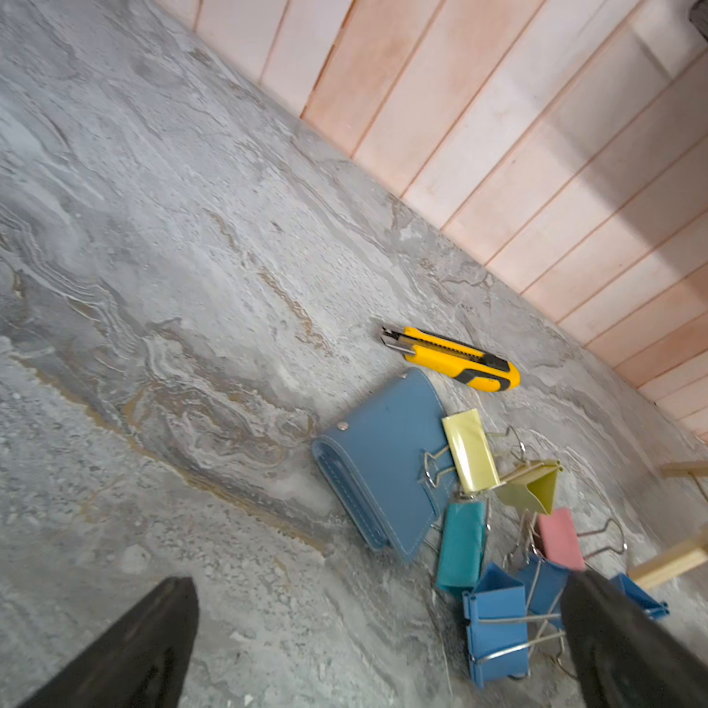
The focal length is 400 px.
The separation between the fingertips and the flat blue-grey pouch @ x=381, y=465 measures 5.0 in.
